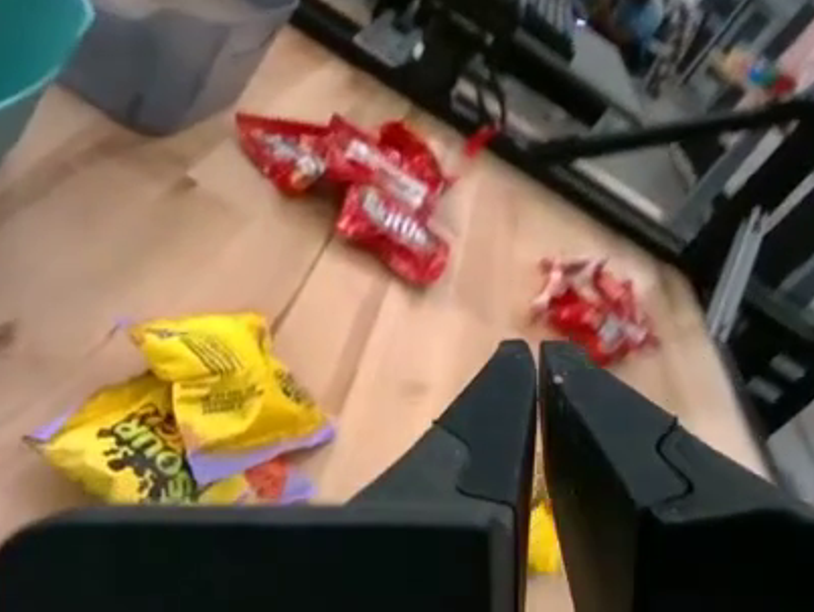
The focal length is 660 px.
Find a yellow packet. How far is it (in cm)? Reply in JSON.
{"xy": [250, 416], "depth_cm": 24.2}
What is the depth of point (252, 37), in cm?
39.7
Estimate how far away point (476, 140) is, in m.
0.658
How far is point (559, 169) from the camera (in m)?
0.708
